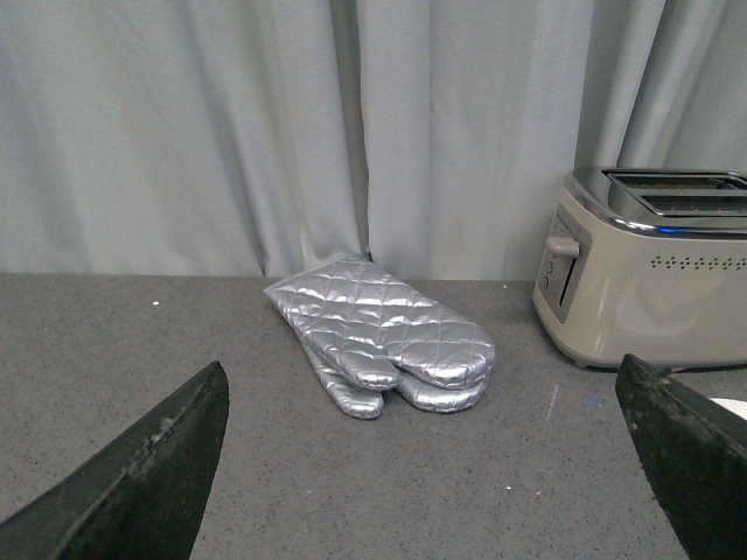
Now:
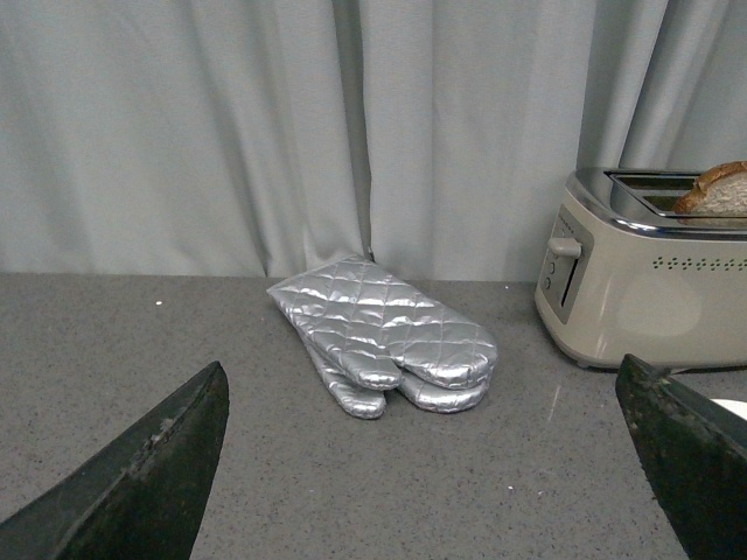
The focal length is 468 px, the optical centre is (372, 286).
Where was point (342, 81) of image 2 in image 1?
[339, 80]
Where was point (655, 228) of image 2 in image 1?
[653, 227]
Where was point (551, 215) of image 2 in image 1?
[549, 214]
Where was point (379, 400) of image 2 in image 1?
[377, 400]
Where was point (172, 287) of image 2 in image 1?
[169, 287]
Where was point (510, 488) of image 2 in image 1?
[508, 488]
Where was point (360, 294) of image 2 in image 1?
[357, 294]
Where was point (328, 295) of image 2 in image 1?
[326, 295]
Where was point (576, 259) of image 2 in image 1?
[574, 258]
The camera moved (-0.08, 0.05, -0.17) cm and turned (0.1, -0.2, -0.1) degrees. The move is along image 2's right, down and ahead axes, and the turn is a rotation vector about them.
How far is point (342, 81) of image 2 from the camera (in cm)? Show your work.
Match in image 1: (339, 80)
Lens distortion: small
Without the rotation = (339, 80) rotated by (-0.1, 0.2, 0.1) degrees = (341, 81)
Disparity in x = 341 - 342 = -1 px, too small to triangulate
Estimated depth ≈ 54.5 cm
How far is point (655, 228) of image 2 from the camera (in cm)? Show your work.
Match in image 1: (653, 227)
Lens distortion: small
Without the rotation = (653, 227) rotated by (-0.1, 0.2, 0.1) degrees = (655, 228)
Disparity in x = 655 - 655 = 0 px, too small to triangulate
Estimated depth ≈ 41.6 cm
